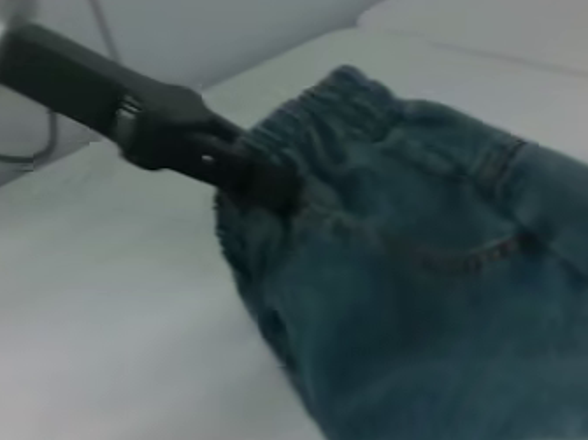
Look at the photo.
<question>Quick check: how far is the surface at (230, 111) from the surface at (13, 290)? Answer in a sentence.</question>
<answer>The distance separating the surface at (230, 111) and the surface at (13, 290) is roughly 23.6 centimetres.</answer>
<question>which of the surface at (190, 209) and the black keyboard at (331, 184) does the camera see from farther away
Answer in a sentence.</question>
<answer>I can't answer that: there isn't a black keyboard in the photo.</answer>
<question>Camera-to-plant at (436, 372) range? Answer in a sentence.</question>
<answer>There isn't a plant in this view.</answer>
